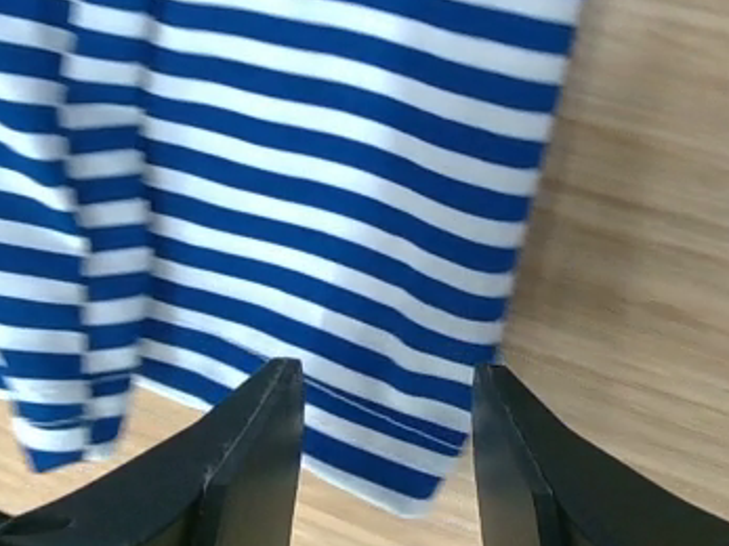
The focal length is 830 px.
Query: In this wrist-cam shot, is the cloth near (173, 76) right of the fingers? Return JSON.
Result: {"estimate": false}
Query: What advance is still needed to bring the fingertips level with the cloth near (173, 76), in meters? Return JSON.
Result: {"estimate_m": 0.047}
